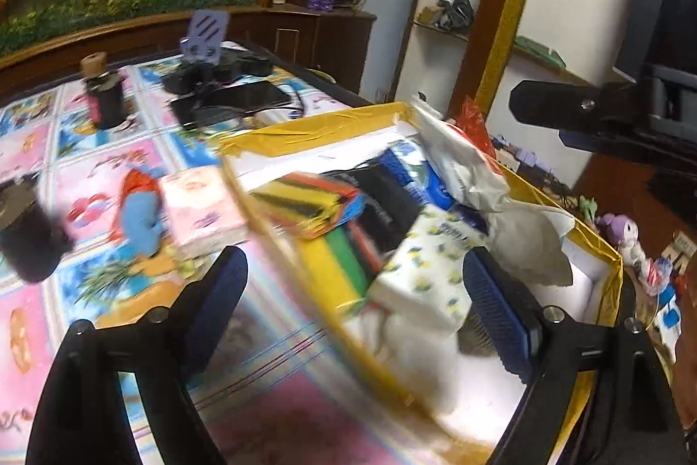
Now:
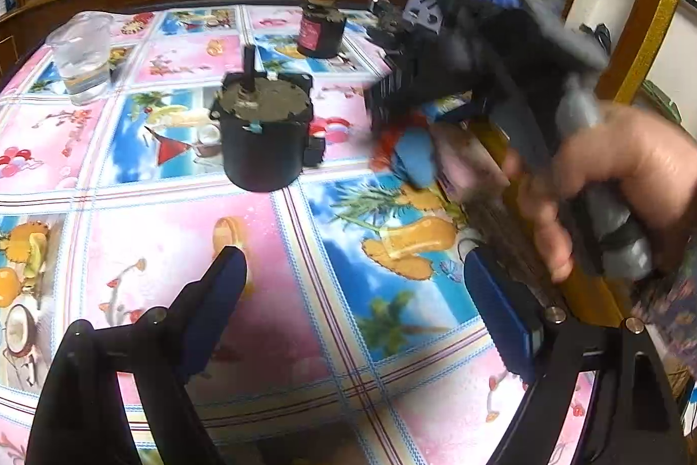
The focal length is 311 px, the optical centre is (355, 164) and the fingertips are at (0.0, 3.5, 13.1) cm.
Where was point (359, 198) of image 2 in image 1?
[98, 274]
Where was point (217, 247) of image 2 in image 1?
[10, 336]
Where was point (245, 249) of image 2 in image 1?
[24, 334]
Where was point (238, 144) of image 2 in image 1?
[7, 246]
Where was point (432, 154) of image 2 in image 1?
[155, 215]
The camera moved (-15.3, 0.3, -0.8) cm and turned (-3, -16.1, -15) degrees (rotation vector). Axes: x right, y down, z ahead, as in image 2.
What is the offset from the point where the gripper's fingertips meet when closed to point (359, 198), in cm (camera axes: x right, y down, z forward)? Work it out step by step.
Same point in image 1: (98, 274)
Lens distortion: too large to triangulate
Depth by eye ≈ 21.8 cm
Right of the camera = (x - centre x) * depth / focal length = (359 - 355) * 21.8 / 311 = 0.3 cm
Down from the camera = (y - centre y) * depth / focal length = (198 - 164) * 21.8 / 311 = 2.4 cm
From the fingertips = (right, down, depth) - fingertips = (0.3, 2.4, 21.8) - (0.0, 3.5, 13.1) = (0.3, -1.1, 8.7) cm
If I closed now, would that point be between the fingertips? no
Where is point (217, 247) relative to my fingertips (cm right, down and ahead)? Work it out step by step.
Same point in image 1: (10, 336)
Lens distortion: too large to triangulate
Depth by eye ≈ 16.4 cm
Right of the camera ≈ -8.1 cm
Down from the camera ≈ 4.9 cm
From the fingertips = (right, down, depth) - fingertips = (-8.1, 4.9, 16.4) - (0.0, 3.5, 13.1) = (-8.1, 1.4, 3.3) cm
If I closed now, would that point be between the fingertips? no
